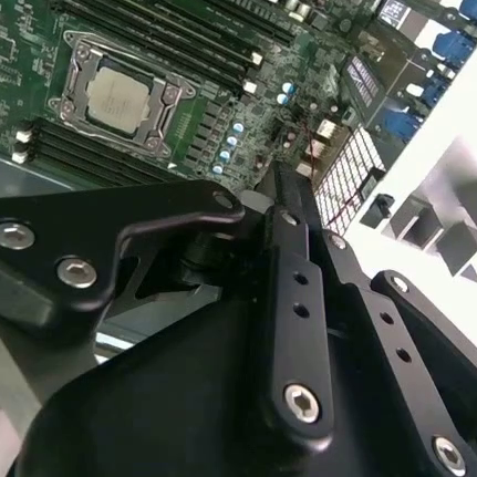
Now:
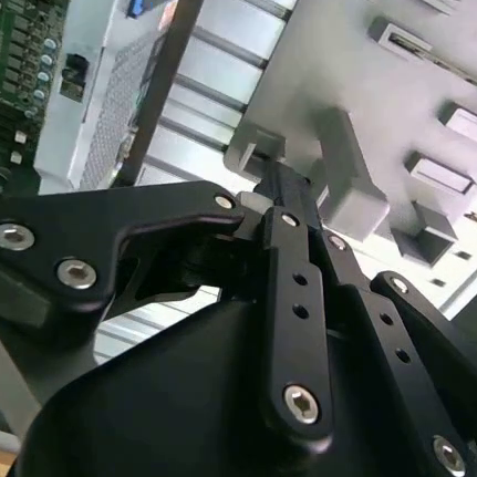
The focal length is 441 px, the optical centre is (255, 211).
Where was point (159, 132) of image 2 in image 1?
hidden
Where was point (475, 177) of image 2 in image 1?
out of view
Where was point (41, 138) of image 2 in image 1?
hidden
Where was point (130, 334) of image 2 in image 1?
hidden
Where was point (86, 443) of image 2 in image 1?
on the gripper
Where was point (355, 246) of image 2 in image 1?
[476, 295]
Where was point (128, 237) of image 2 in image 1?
on the gripper
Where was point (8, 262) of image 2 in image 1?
on the gripper
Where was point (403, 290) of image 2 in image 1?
on the gripper
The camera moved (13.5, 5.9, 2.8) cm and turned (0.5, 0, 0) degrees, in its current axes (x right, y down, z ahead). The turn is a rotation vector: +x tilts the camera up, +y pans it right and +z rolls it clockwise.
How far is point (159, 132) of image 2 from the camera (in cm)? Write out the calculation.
In image 1: hidden, so can't triangulate
Estimated depth ≈ 37.4 cm
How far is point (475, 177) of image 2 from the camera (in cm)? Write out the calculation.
In image 1: out of view, so can't triangulate
Estimated depth ≈ 37.6 cm
